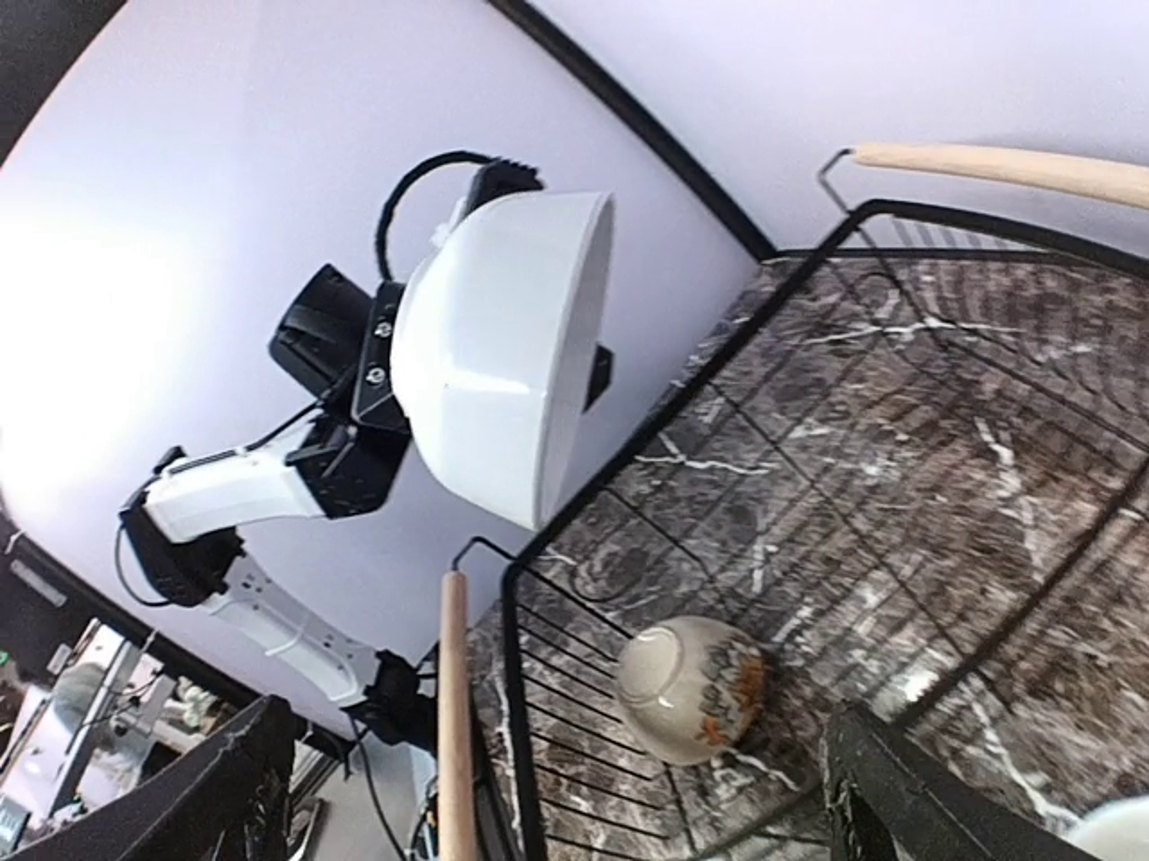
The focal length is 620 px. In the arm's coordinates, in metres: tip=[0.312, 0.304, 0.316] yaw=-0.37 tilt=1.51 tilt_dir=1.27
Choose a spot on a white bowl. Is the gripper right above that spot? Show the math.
White bowl: pixel (499, 313)
Spot straight below the gripper: below the picture
Error right in the picture ≈ 0.016 m
Error up in the picture ≈ 0.099 m
Picture right, in the arm's axes = (cos(yaw), sin(yaw)) = (cos(-0.37), sin(-0.37)) = (0.932, -0.362)
Picture up, in the arm's axes = (-sin(yaw), cos(yaw)) = (0.362, 0.932)
Move = error right × picture right + error up × picture up = 0.016 × (0.932, -0.362) + 0.099 × (0.362, 0.932) = (0.051, 0.086) m
Target = tip + move = (0.312, 0.304) + (0.051, 0.086) = (0.363, 0.390) m
Distance to move = √(0.051² + 0.086²) = 0.100 m
Lined up (within 0.02 m)? 0.100 ≥ 0.02, so no
